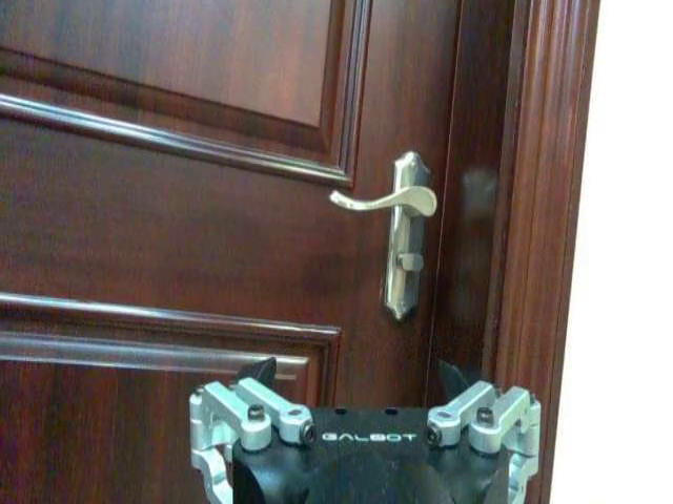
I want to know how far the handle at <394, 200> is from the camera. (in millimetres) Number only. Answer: 359
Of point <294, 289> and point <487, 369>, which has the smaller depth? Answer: point <487, 369>
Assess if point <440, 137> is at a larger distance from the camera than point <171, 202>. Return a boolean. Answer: True
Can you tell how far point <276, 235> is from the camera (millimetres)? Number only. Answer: 382
